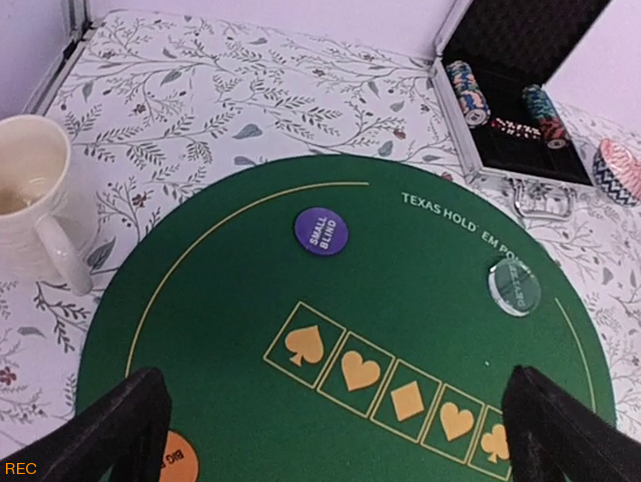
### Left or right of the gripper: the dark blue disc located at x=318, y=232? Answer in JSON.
{"estimate": "left"}

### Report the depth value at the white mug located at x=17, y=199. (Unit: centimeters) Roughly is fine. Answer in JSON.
{"estimate_cm": 26}

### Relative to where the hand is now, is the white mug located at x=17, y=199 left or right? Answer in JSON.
{"estimate": "left"}

